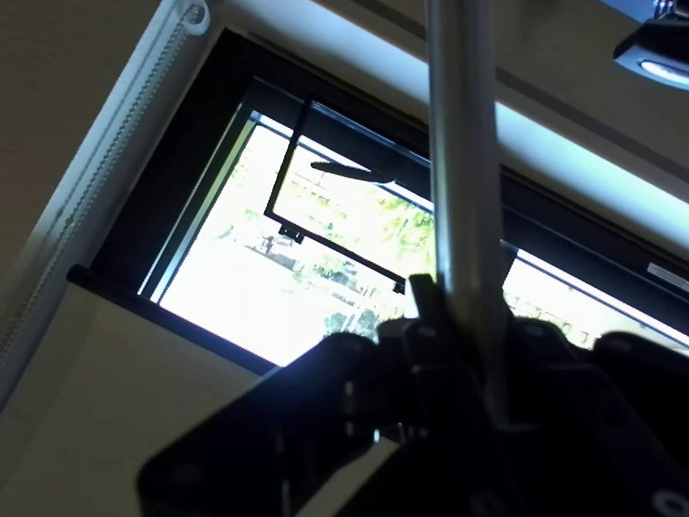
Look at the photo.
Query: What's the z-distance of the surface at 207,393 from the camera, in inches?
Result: That's 20.7 in.
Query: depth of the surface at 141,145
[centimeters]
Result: 57.5 cm.
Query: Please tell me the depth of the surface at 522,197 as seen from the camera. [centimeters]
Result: It's 60.9 cm away.
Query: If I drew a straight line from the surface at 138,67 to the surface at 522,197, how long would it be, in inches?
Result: About 16.8 in.
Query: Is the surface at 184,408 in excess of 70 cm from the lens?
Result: No.
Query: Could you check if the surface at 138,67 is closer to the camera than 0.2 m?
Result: No.
